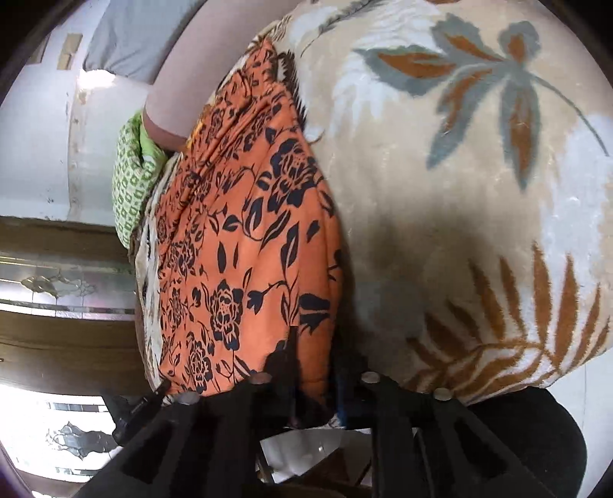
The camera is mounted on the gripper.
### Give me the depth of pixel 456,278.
0.082 metres

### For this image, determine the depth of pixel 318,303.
0.106 metres

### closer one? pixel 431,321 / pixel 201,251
pixel 431,321

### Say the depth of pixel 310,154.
0.146 metres

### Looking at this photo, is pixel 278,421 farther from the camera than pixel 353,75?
no

